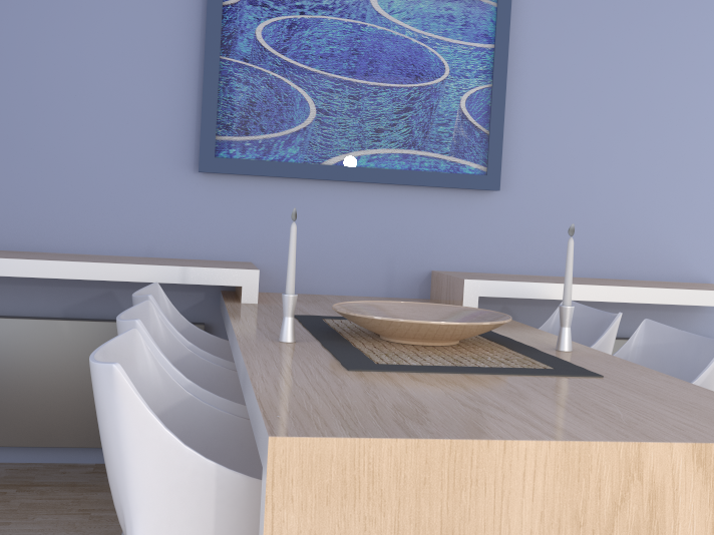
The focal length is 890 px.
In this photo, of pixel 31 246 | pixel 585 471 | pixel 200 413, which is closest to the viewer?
pixel 585 471

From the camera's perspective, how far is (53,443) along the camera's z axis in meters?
3.47

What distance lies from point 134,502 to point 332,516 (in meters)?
0.35

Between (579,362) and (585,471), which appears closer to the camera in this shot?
(585,471)

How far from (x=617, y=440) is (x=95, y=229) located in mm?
2574

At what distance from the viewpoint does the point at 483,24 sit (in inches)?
145

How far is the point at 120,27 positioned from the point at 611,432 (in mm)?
2701

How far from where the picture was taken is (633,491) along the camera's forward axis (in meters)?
1.44

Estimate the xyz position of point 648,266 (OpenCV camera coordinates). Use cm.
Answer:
(129, 0, 396)

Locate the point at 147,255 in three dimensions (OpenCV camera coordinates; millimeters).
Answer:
(-841, -47, 3562)

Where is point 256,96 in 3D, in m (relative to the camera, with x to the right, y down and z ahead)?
(-0.40, -0.68, 3.53)

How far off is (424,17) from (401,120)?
43 centimetres

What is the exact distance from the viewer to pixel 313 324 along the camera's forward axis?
2675 millimetres

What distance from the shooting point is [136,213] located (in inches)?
139

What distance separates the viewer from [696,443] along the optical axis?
57.4 inches

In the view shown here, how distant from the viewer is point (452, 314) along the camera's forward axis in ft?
8.65

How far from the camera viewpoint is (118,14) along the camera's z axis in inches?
137

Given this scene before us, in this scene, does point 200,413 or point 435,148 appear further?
point 435,148

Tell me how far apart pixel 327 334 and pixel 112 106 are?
159 centimetres

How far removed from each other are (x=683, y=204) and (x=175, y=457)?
311 cm

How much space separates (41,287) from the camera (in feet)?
11.5

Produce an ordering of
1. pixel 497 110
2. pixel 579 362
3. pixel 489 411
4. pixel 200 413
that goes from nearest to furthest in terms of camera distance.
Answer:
pixel 489 411 → pixel 200 413 → pixel 579 362 → pixel 497 110

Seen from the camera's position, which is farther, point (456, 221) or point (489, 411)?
point (456, 221)
